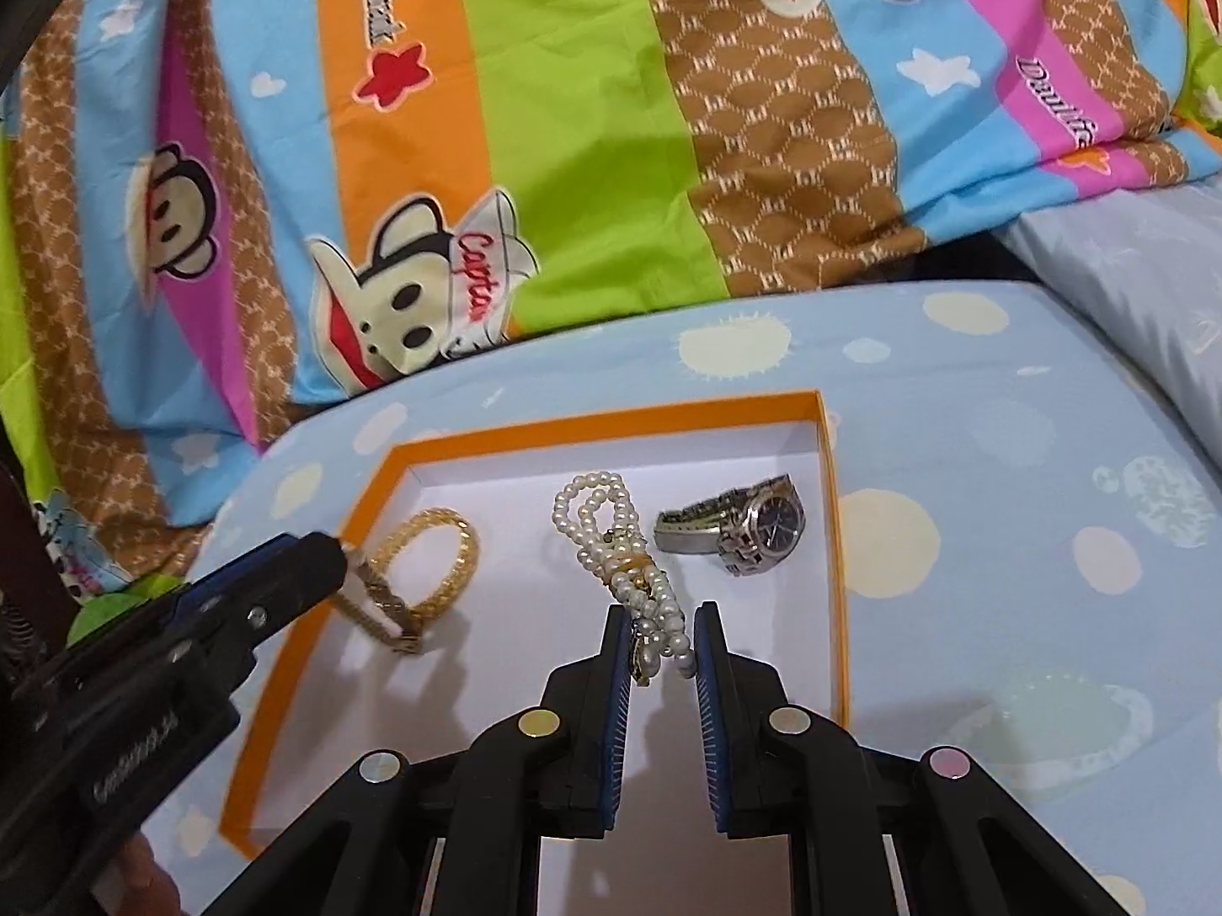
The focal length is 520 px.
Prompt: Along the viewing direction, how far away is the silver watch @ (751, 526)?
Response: around 6.7 in

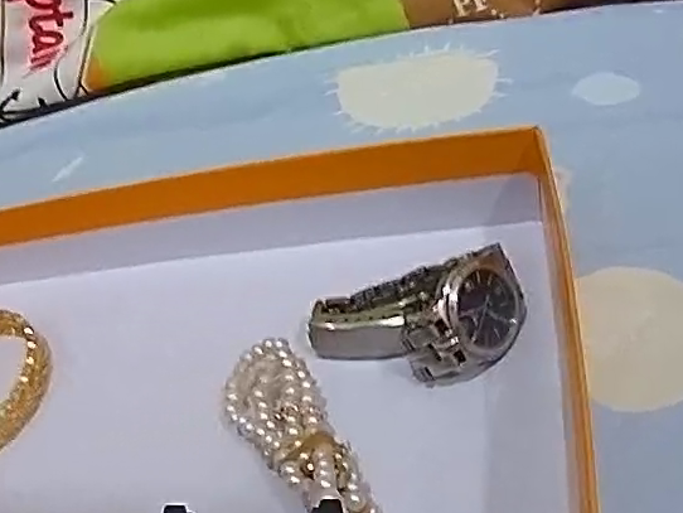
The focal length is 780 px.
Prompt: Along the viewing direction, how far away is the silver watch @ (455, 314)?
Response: around 6.9 in

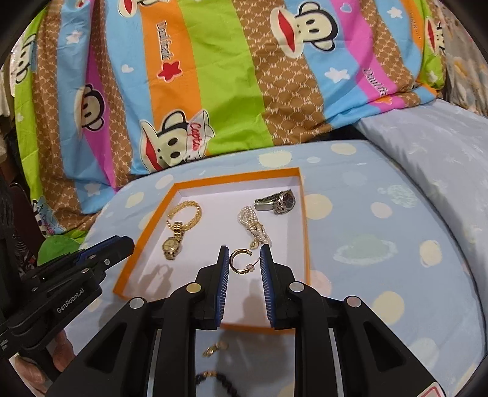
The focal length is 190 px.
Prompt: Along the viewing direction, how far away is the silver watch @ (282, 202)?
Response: around 9.1 in

